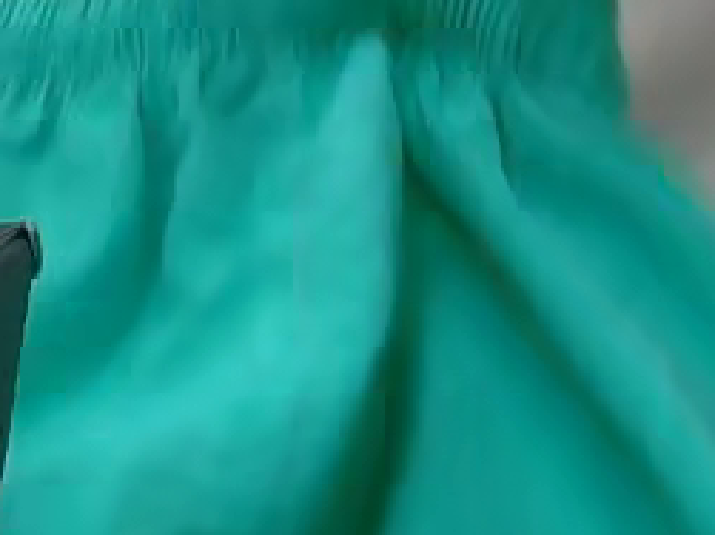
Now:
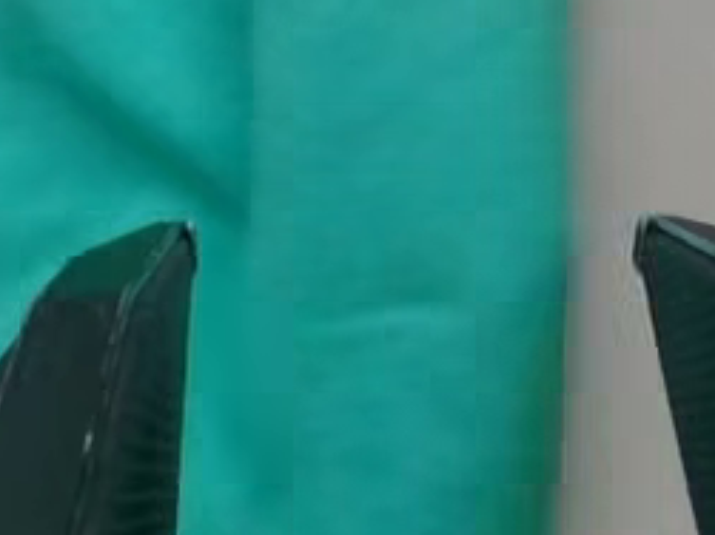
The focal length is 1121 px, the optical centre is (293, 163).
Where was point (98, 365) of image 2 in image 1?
on the gripper
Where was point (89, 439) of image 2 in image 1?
on the gripper
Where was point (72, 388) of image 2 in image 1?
on the gripper
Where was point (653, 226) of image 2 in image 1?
on the gripper
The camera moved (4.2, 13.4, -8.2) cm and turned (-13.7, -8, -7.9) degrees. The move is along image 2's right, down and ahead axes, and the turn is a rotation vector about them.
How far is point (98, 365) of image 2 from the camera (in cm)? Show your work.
Match in image 1: it moves with the camera, so can't triangulate
Depth ≈ 7.1 cm
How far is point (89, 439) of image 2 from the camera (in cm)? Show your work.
Match in image 1: it moves with the camera, so can't triangulate
Depth ≈ 6.6 cm
